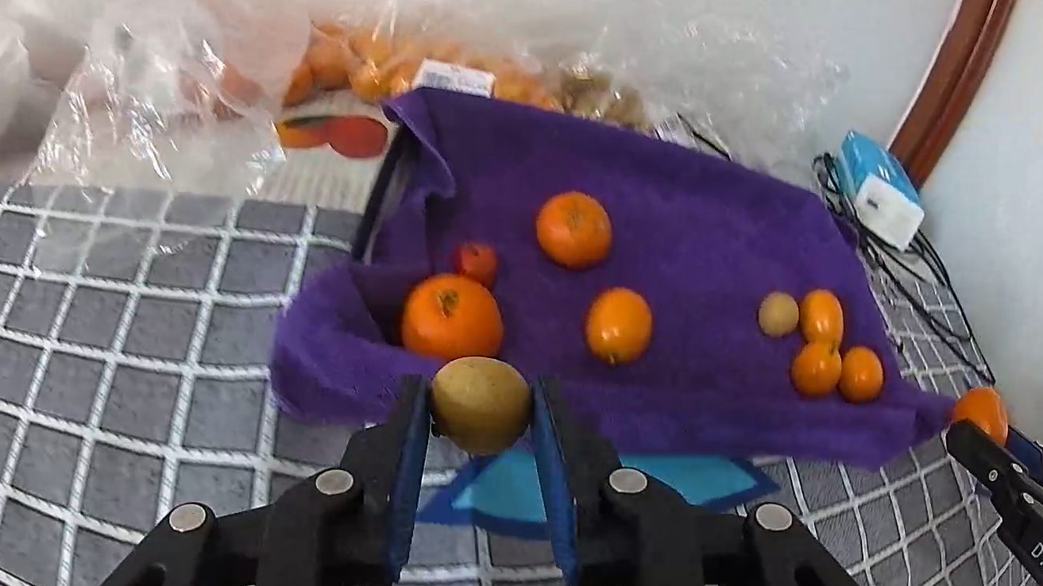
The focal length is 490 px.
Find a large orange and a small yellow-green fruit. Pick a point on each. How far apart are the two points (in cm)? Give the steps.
Large orange: at (452, 315), depth ≈ 18.8 cm
Small yellow-green fruit: at (480, 402), depth ≈ 10.9 cm
Gap across the image ≈ 1.6 cm
Depth gap = 18.8 − 10.9 = 7.9 cm
Total distance = √(gap across the image² + depth gap²) = √(1.6² + 7.9²) = 8.1 cm
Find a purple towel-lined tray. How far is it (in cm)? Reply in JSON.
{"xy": [685, 412], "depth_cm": 18.0}
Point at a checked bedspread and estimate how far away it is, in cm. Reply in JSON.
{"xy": [88, 349], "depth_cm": 17.3}
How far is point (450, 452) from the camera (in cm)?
18.5
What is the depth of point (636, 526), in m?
0.067
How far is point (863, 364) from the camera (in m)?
0.223
